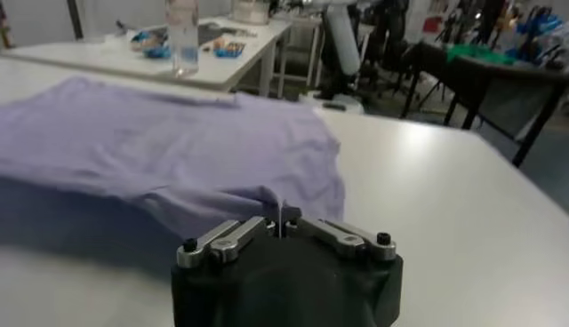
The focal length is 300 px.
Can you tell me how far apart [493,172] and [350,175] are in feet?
0.87

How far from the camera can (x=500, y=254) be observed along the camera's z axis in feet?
1.07

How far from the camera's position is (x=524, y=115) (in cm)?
212.0

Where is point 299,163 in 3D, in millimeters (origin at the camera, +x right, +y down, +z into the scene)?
(17, -4, 437)

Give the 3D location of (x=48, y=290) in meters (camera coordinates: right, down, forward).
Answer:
(-0.190, 0.098, 0.233)

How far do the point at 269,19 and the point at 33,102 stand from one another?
2327mm

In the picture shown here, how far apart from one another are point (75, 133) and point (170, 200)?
262 mm

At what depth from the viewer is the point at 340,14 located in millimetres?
2038

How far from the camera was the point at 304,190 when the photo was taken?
38.0 centimetres

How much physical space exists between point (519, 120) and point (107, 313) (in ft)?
8.91

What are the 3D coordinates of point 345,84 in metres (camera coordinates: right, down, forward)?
(0.481, -0.681, 2.455)

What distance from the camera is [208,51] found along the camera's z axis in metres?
1.07

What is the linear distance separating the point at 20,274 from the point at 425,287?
0.35 m

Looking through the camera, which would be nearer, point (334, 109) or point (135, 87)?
point (135, 87)

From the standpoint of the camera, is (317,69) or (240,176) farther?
(317,69)

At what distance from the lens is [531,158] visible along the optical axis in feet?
8.61

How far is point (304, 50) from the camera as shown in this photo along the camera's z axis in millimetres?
4872

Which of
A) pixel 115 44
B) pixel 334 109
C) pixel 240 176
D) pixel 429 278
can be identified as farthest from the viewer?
pixel 334 109

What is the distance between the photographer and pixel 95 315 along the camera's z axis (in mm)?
220

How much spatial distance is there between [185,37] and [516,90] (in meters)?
2.33

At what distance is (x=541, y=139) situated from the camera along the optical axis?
121.98 inches

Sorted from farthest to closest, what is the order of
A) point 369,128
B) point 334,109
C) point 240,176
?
1. point 334,109
2. point 369,128
3. point 240,176

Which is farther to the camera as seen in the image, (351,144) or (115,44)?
(115,44)
